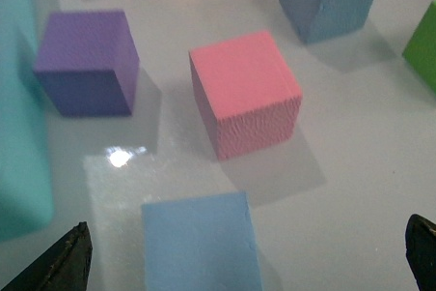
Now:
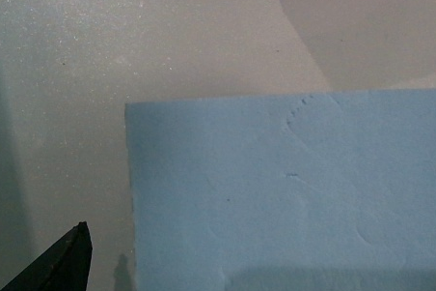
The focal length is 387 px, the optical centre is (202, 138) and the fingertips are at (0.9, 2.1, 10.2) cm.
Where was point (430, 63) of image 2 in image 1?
[299, 187]
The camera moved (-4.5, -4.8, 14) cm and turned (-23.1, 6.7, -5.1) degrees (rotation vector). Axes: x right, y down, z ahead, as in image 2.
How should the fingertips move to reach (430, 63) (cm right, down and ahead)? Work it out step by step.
In image 1: (299, 187)
Lens distortion: small
Corrected for the turn = (299, 187) rotated by (23.1, -6.7, 5.1) degrees = (256, 35)
Disparity in x = 256 − 430 = -174 px
Pixels from centre = 256 − 202 = 54 px
Depth = (focal length × move right − pixels from centre × move ahead) ÷ disparity = (387 × (-4.5) − 54 × 14) ÷ (-174) = (-1741.5 − 756) ÷ (-174) = -2497.5 ÷ (-174) = 14.4 cm
Right of the camera = (x − centre x) × depth ÷ focal length = (430 − 202) × 14.4 ÷ 387 = 8.5 cm
Down from the camera = (y − centre y) × depth ÷ focal length = (63 − 138) × 14.4 ÷ 387 = -2.8 cm
Offset = (right, down, depth) − fingertips = (8.5, -2.8, 14.4) − (0.9, 2.1, 10.2) = (7.6, -4.9, 4.2) cm
Is that point where the fingertips would close? no
